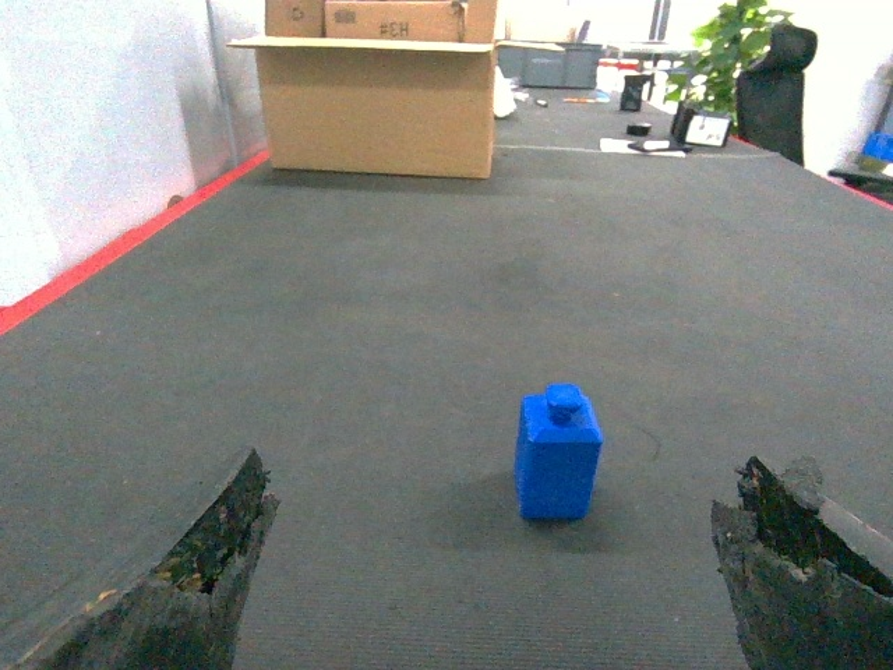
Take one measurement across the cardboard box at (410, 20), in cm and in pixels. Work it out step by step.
True size ≈ 25.9 cm
Edges: (325, 20), (463, 20)
Apparent size = 463 - 325 = 138 px
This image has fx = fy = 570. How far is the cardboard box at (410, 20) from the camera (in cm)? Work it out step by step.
Distance from the camera = focal length × true size / apparent size = 570 × 25.9 / 138 = 107.0 cm
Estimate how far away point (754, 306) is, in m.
0.68
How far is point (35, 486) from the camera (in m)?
0.39
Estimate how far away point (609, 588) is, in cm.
33.4
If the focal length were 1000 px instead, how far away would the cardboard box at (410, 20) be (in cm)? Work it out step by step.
Distance from the camera = focal length × true size / apparent size = 1000 × 25.9 / 138 = 187.7 cm
